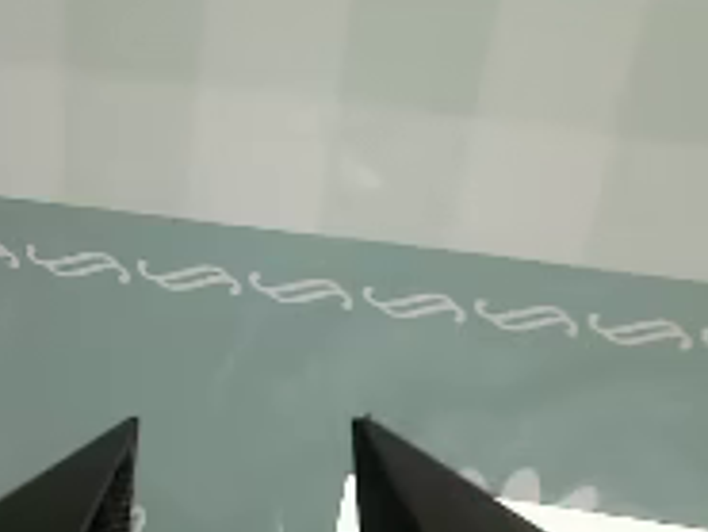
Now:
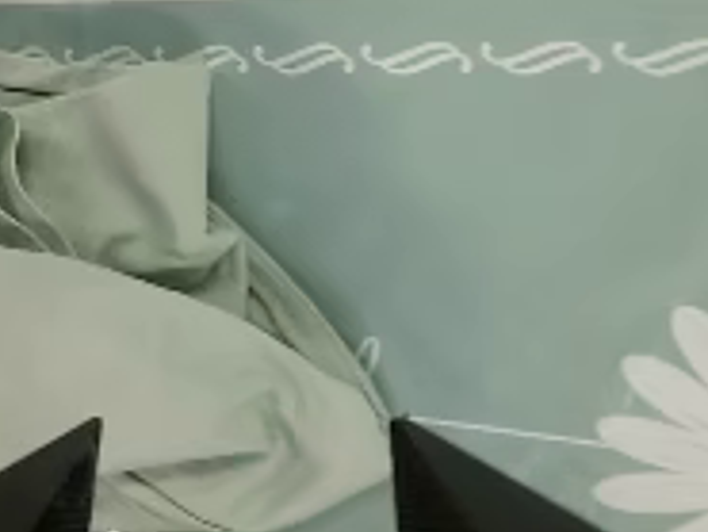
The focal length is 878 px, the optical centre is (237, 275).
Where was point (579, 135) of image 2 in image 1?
[330, 354]
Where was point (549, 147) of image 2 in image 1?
[304, 361]
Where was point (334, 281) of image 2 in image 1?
hidden
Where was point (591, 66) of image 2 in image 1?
[342, 301]
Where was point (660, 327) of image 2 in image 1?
hidden
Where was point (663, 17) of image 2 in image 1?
[401, 269]
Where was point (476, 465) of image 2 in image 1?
on the gripper
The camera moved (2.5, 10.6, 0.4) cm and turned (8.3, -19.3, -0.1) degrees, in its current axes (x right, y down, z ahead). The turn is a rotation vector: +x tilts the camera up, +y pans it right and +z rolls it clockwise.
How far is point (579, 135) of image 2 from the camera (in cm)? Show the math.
Match in image 1: (330, 354)
Lens distortion: small
With the camera's turn undone = (330, 354) rotated by (-8.3, 19.3, 0.1) degrees = (660, 502)
Disparity in y = 502 - 135 = 367 px
Pixels from centre = 502 - 275 = 227 px
Depth = (focal length * move down - pixels from centre * move ahead) / disparity = (878 * 10.6 - 227 * 0.4) / 367 = (9306.8 - 90.8) / 367 = 9216 / 367 = 25.1 cm
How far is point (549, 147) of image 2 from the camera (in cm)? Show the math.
Match in image 1: (304, 361)
Lens distortion: small
With the camera's turn undone = (304, 361) rotated by (-8.3, 19.3, 0.1) degrees = (628, 508)
Disparity in y = 508 - 147 = 361 px
Pixels from centre = 508 - 275 = 233 px
Depth = (focal length * move down - pixels from centre * move ahead) / disparity = (878 * 10.6 - 233 * 0.4) / 361 = (9306.8 - 93.2) / 361 = 9213.6 / 361 = 25.5 cm
